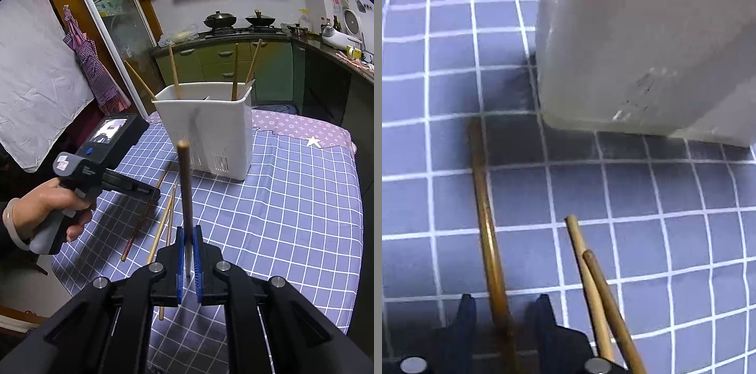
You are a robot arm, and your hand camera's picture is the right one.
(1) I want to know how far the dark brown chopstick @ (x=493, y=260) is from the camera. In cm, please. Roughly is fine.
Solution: Approx. 13 centimeters
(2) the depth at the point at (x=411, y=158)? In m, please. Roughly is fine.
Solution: Approx. 0.13 meters
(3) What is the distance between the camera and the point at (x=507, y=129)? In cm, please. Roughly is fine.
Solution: Approx. 15 centimeters
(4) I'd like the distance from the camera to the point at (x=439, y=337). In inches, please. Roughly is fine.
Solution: Approx. 3 inches
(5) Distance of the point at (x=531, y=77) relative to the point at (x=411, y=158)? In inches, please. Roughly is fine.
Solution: Approx. 3 inches
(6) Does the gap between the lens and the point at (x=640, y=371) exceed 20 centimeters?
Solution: Nope
